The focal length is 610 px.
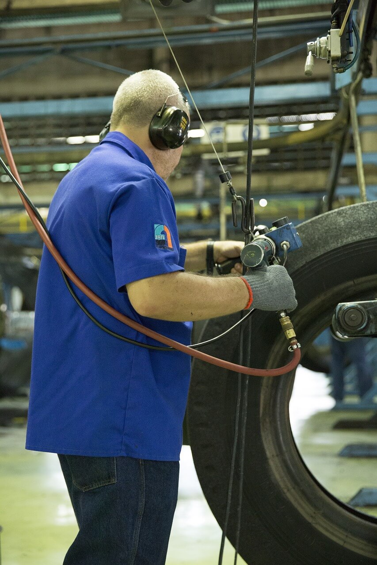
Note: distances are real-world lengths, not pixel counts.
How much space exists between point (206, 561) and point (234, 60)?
6406 mm

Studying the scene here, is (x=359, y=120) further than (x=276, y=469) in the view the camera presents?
Yes

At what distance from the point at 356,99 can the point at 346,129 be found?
1.00 feet

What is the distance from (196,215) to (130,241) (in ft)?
23.8

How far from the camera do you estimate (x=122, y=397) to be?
4.46ft

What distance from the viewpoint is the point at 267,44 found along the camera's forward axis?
25.2 ft

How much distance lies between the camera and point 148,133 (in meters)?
1.56

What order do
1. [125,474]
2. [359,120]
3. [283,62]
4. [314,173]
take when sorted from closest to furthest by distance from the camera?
[125,474] → [359,120] → [283,62] → [314,173]

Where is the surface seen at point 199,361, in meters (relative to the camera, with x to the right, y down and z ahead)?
(0.03, 0.23, 1.74)

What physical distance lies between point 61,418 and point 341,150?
3122 mm

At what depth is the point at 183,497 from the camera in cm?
356

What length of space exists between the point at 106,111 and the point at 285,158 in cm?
441

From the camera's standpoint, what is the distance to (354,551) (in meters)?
1.62

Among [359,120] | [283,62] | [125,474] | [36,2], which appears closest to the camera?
[125,474]

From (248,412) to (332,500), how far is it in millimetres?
334

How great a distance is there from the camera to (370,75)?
266 cm

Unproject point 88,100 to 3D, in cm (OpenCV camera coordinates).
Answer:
(-79, -144, 482)

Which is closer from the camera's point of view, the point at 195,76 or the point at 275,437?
the point at 275,437

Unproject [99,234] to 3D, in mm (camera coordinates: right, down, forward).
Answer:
(-201, -109, 1374)

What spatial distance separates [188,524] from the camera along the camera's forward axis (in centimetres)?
305

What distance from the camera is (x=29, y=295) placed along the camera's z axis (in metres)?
8.59

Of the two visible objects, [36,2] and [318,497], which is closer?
[318,497]

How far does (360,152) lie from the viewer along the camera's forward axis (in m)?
2.19
